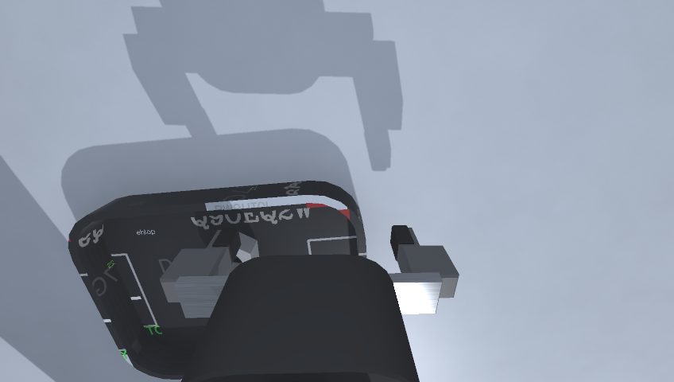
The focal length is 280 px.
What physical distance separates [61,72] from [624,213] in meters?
0.37

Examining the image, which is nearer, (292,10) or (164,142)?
(292,10)

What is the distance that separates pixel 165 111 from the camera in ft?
0.56

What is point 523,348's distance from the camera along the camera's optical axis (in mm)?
246

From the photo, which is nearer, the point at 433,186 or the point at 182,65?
the point at 182,65

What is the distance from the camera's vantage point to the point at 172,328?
23.2 centimetres

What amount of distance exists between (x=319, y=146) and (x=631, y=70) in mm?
185

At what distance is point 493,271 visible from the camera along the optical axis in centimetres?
21.5

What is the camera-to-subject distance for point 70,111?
17.0cm

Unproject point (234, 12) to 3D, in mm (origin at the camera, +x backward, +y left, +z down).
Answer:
(-152, 55, -95)

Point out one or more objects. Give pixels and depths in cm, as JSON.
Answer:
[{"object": "tray", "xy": [153, 242], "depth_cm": 20.1}]

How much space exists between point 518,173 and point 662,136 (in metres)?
0.09

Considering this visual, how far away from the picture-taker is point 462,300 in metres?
0.23

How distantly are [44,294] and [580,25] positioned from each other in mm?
406

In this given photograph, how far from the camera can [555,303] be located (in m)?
0.23

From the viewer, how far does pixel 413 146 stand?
0.588 feet

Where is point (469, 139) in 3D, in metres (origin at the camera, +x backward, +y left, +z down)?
(-0.177, -0.083, -0.032)
